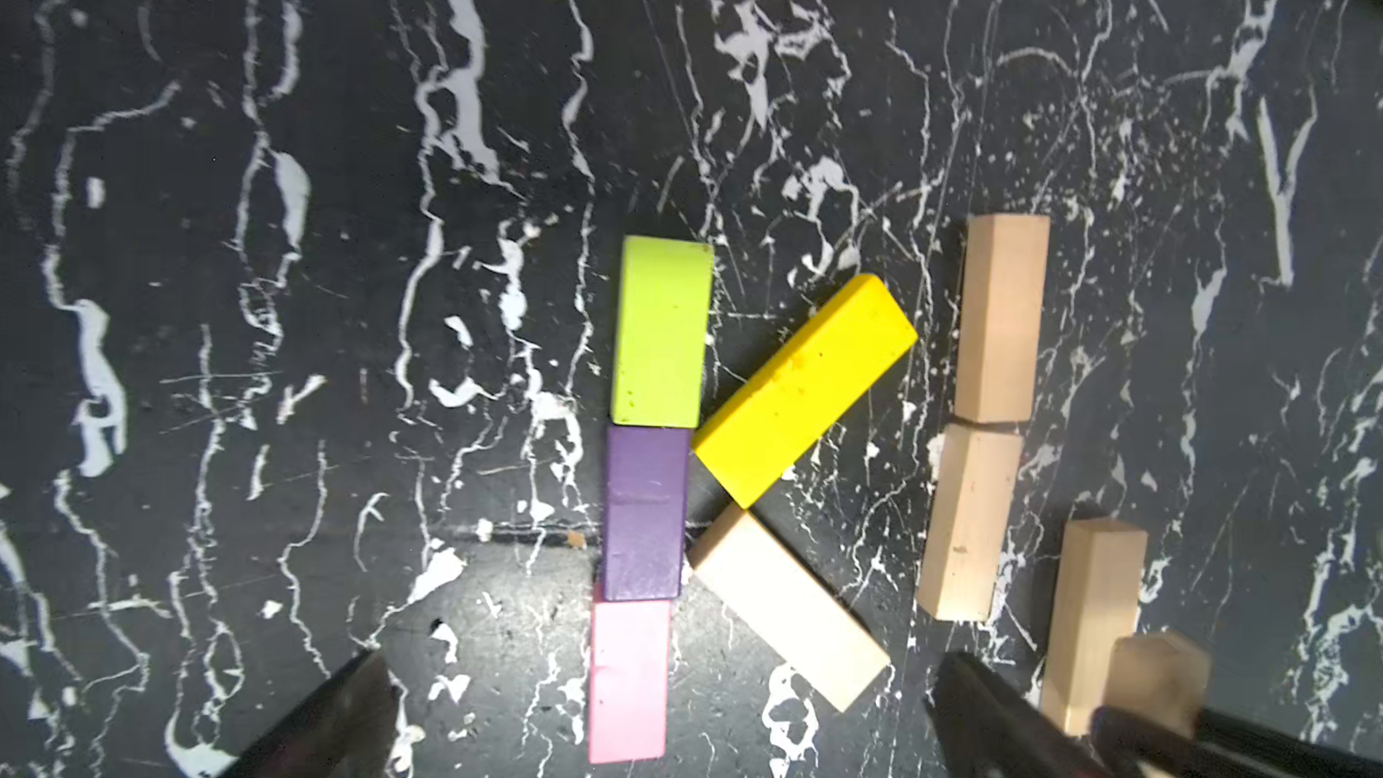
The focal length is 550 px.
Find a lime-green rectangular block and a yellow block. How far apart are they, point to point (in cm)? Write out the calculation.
Lime-green rectangular block: pixel (668, 268), depth ≈ 18.8 cm
Yellow block: pixel (845, 348), depth ≈ 20.4 cm
Offset across the image ≈ 6.9 cm
Depth offset = 20.4 - 18.8 = 1.6 cm
Straight-line distance = √(offset across the image² + depth offset²) = √(6.9² + 1.6²) = 7.1 cm
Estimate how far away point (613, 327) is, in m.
0.202
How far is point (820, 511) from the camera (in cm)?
22.7
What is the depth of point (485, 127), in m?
0.186
